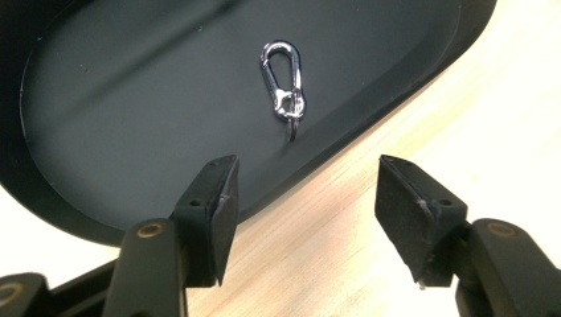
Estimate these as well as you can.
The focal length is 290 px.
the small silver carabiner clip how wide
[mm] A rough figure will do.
18mm.
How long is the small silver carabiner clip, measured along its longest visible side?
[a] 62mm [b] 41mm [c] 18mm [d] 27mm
a
